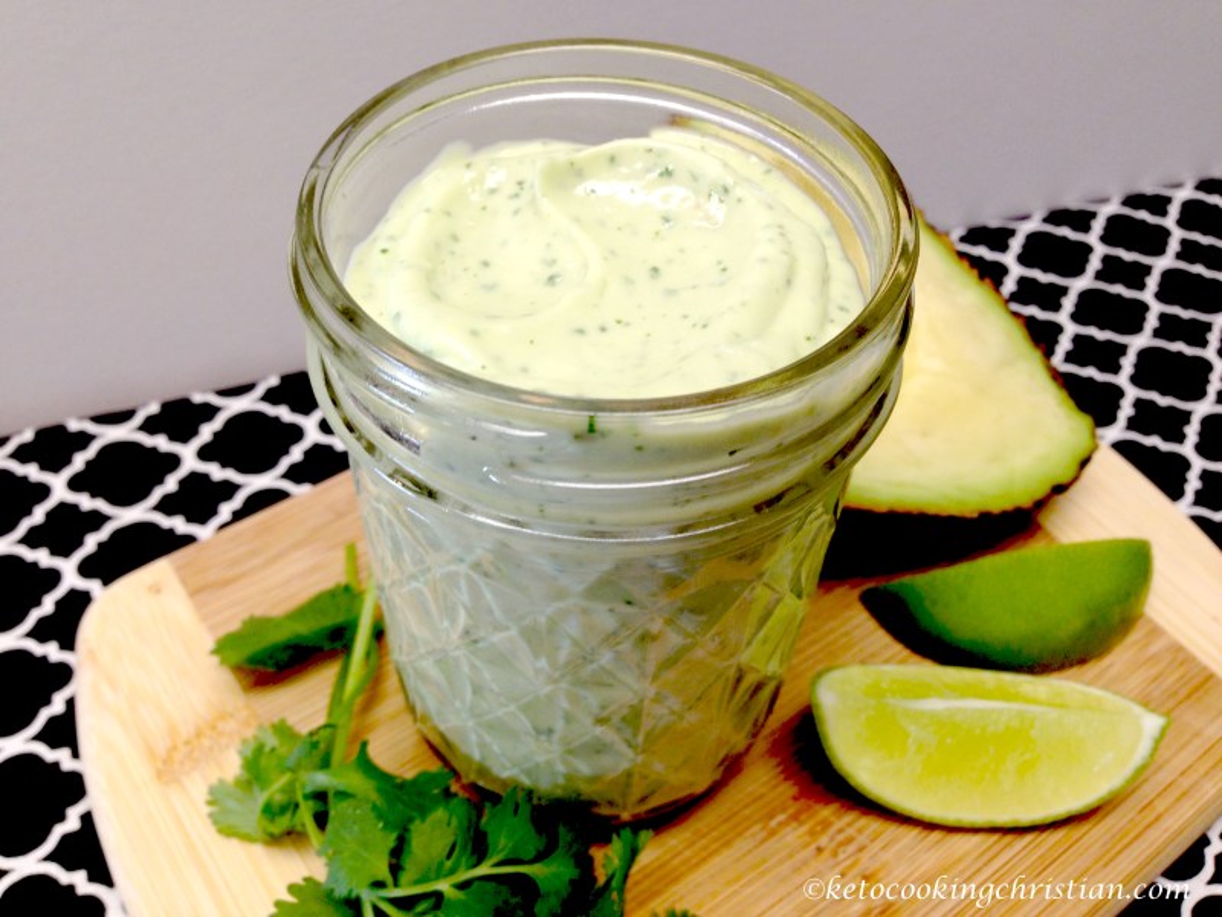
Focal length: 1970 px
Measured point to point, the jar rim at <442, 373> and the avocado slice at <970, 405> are 11.7 cm apart.
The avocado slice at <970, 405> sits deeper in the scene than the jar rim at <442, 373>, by 9.0 cm.
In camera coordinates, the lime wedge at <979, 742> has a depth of 26.9 cm.
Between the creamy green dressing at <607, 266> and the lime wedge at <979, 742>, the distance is 8.5 cm.
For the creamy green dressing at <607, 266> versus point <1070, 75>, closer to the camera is the creamy green dressing at <607, 266>.
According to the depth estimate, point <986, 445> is 30.0 cm from the camera.
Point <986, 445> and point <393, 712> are 9.8 cm apart.
